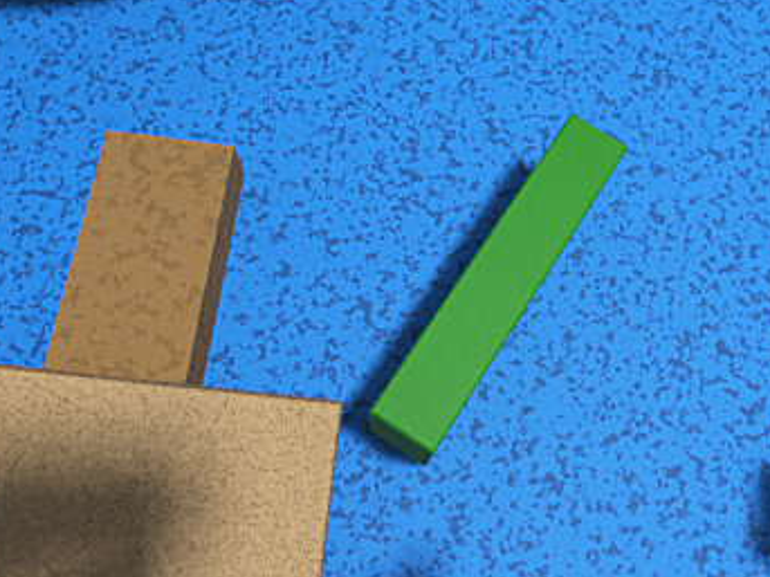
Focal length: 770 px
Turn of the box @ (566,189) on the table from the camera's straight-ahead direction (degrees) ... 33
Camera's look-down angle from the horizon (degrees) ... 73
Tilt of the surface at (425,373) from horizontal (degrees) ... 0
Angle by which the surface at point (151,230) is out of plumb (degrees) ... 90
